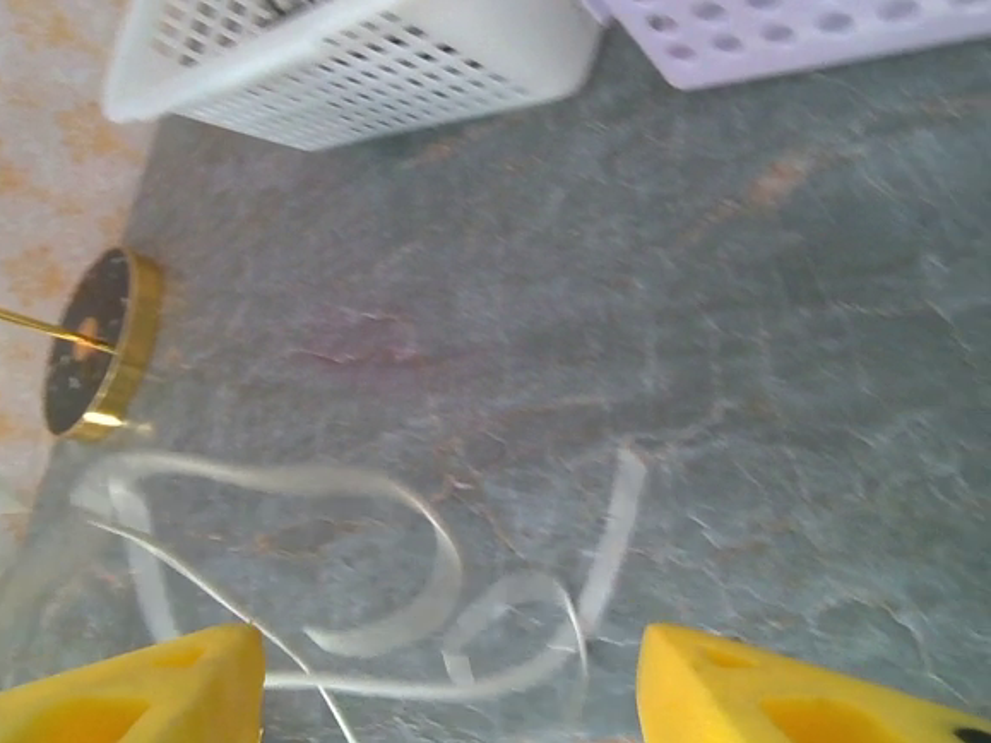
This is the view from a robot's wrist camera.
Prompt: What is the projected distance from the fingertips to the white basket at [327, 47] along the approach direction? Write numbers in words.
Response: sixteen centimetres

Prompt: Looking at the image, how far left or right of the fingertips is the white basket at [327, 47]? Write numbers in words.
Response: left four centimetres

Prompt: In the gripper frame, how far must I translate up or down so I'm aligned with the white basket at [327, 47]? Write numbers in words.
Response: up eight centimetres

